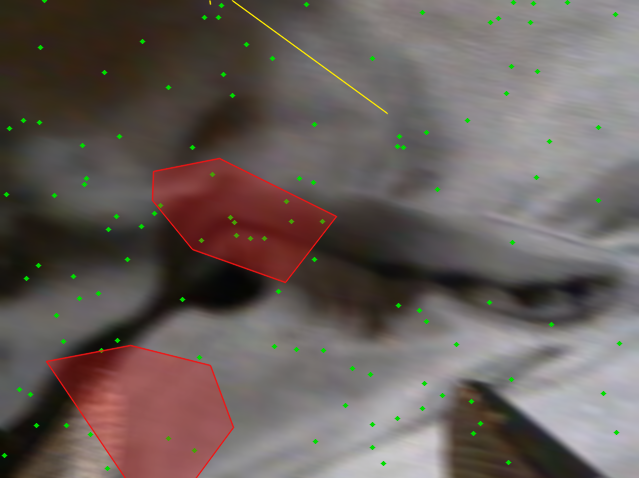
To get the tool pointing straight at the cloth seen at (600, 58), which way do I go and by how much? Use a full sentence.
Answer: The gripper is lined up with the cloth seen at (600, 58) once it moves 6.2 cm right and 3.9 cm up.
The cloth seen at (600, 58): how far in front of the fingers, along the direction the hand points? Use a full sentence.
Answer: The axial distance from the jaws to the cloth seen at (600, 58) is 5.1 cm.
